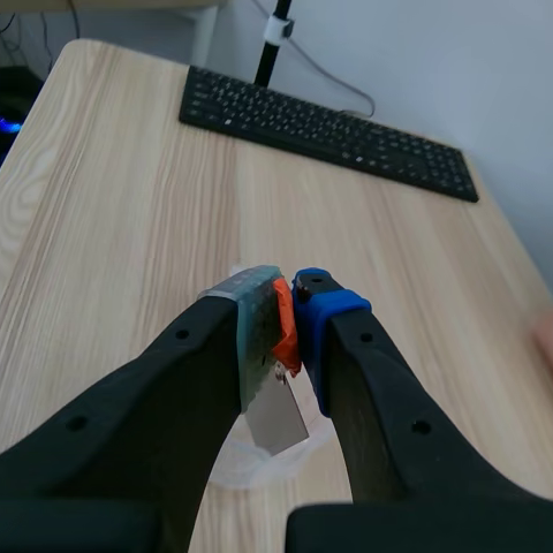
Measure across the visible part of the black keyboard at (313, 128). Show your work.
Real size ≈ 40.7 cm
Edge pixels: (185, 93), (468, 171)
Size in the image = √((468 − 185)² + (171 − 93)²) = 294 px
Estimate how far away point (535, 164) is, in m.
0.707
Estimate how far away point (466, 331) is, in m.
0.453
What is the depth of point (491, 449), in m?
0.366
